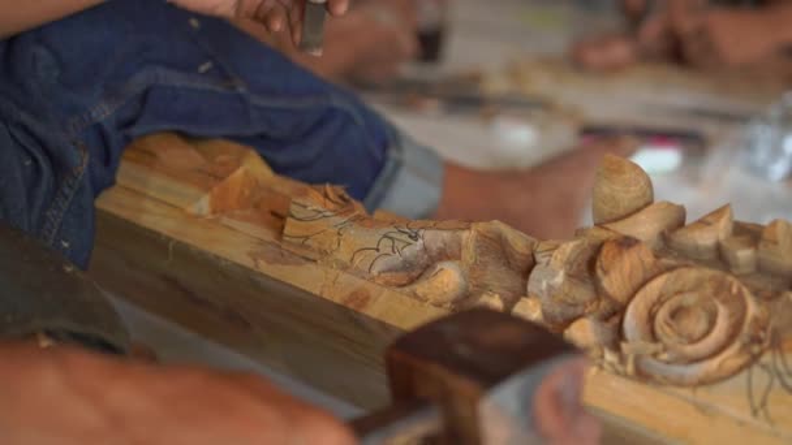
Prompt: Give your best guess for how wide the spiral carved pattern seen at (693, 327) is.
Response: 10.5 cm

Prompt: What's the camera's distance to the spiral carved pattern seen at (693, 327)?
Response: 100.8 cm

